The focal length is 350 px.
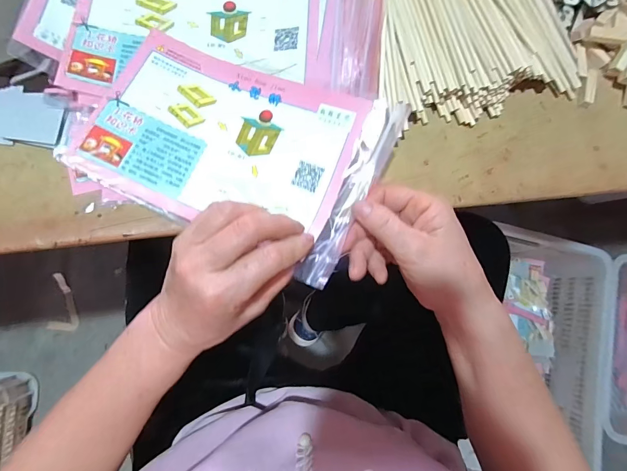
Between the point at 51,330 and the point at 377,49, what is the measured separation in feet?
3.602

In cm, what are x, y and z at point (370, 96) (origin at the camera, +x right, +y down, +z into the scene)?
(5.1, -12.6, 32.0)

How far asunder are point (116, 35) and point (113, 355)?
272 mm

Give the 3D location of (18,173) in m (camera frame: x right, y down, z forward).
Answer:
(-0.251, -0.053, 0.301)

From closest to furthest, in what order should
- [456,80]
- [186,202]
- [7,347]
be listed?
[186,202]
[456,80]
[7,347]

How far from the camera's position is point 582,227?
1240 mm

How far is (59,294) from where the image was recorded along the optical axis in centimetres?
97.0

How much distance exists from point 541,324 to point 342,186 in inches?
34.55

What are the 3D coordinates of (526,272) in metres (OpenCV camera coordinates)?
(0.568, 0.098, 0.943)

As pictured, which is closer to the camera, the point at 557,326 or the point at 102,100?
the point at 102,100

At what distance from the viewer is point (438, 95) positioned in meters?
0.346

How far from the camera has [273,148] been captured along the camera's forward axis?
0.298m

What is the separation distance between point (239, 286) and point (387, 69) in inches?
9.58

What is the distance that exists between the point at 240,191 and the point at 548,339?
0.942m

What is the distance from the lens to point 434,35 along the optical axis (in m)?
0.340

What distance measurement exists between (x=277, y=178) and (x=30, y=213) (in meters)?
0.209

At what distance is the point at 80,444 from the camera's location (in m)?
0.265

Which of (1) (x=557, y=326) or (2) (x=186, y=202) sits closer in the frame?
(2) (x=186, y=202)

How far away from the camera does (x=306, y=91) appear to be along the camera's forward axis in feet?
0.985

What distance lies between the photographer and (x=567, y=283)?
939 millimetres

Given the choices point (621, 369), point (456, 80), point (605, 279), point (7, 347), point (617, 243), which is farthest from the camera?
point (617, 243)

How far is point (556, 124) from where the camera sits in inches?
14.68

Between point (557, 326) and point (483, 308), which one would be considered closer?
point (483, 308)
